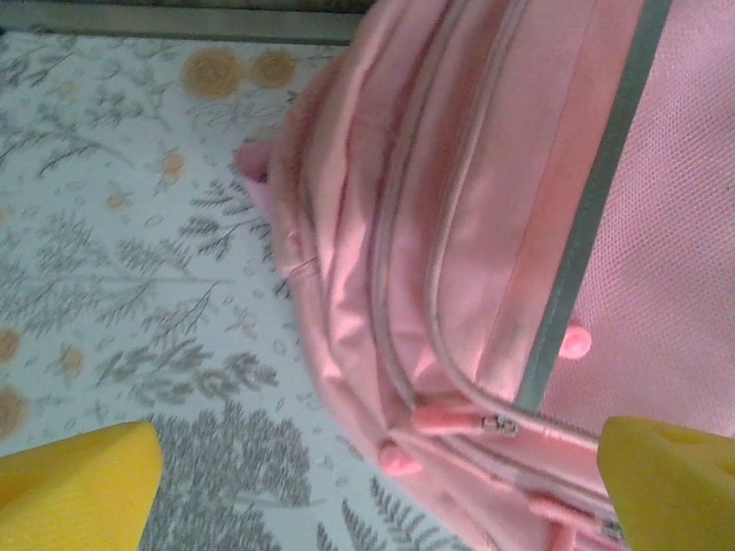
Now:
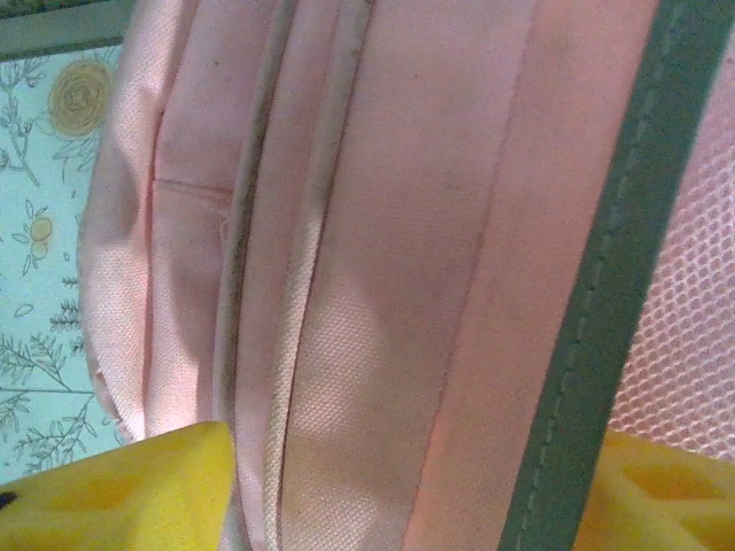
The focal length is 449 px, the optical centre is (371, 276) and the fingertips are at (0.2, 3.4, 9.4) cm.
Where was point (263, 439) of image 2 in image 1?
[432, 235]
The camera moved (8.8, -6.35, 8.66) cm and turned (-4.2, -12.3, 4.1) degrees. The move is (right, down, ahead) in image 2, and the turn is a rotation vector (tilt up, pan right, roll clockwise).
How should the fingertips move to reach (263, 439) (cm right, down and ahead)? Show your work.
In image 1: (432, 235)
Lens distortion: small
Without the rotation = (432, 235) rotated by (4.2, 12.3, -4.1) degrees = (531, 190)
Parallax in x = 531 - 263 = 268 px
Pixels from centre = 531 - 371 = 160 px
Depth = (focal length * move right - pixels from centre * move ahead) / parallax = (449 * 8.8 - 160 * 8.66) / 268 = (3951.2 - 1385.6) / 268 = 2565.6 / 268 = 9.6 cm
Right of the camera = (x - centre x) * depth / focal length = (263 - 371) * 9.6 / 449 = -2.3 cm
Down from the camera = (y - centre y) * depth / focal length = (439 - 276) * 9.6 / 449 = 3.5 cm
Offset = (right, down, depth) - fingertips = (-2.3, 3.5, 9.6) - (0.2, 3.4, 9.4) = (-2.5, 0.1, 0.2) cm
Would closing now pinch that exact spot? maybe
